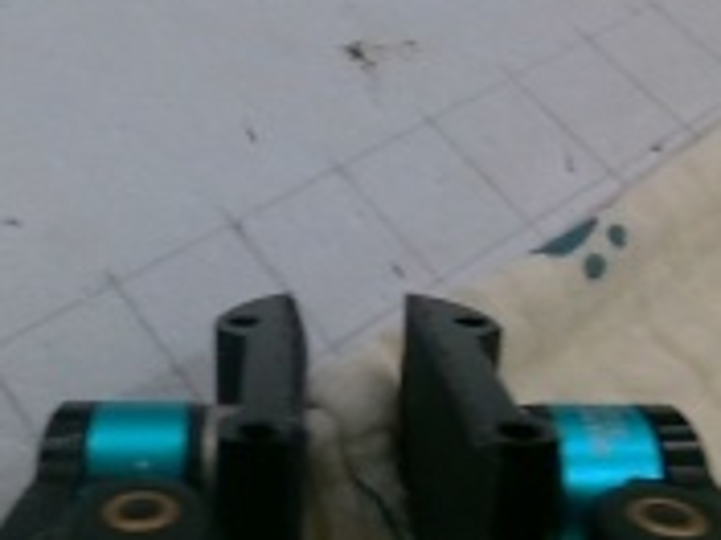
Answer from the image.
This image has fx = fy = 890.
closer to camera (pixel (x=596, y=116) vs pixel (x=628, y=235))	Pixel (x=628, y=235).
pixel (x=546, y=2) distance from lens	17.5 cm.
pixel (x=100, y=149) z distance from camera	13.2 cm.
Euclidean distance pixel (x=251, y=272) to pixel (x=546, y=2)	8.6 cm.
nearer of pixel (x=374, y=96) and pixel (x=251, y=272)	Pixel (x=251, y=272).
